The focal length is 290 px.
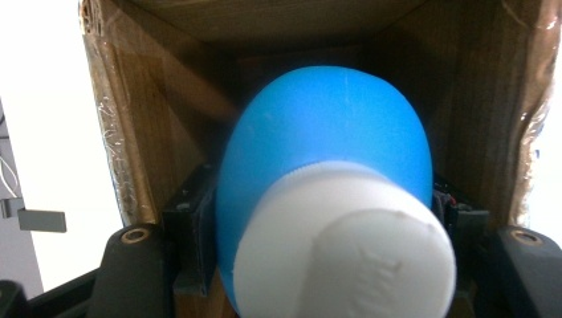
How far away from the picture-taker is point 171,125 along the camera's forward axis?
8.0 cm

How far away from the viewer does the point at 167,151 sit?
77 mm

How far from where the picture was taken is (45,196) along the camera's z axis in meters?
0.274

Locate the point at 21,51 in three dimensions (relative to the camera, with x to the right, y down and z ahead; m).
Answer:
(-0.222, -0.093, 0.245)

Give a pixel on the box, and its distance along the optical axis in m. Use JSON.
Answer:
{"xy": [133, 133], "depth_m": 0.060}

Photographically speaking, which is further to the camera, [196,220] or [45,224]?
[45,224]

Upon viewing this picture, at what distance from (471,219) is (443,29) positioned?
0.052 metres

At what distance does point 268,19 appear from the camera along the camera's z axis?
9.3 centimetres

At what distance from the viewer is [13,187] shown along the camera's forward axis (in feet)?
0.917

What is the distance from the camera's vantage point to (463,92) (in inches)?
3.40

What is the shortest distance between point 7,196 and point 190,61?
0.310m

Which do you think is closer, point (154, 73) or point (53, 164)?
point (154, 73)

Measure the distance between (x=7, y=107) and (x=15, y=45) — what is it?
56mm

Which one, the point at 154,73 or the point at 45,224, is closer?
the point at 154,73

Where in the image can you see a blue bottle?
(325, 164)

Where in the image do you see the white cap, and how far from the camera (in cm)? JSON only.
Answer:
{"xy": [347, 249], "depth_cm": 5.0}

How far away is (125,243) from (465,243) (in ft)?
0.260

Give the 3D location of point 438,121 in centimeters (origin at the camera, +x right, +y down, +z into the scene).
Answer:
(4.7, -1.1, 8.5)

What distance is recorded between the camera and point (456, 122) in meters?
0.082

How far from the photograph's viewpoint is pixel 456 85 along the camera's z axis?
81 millimetres
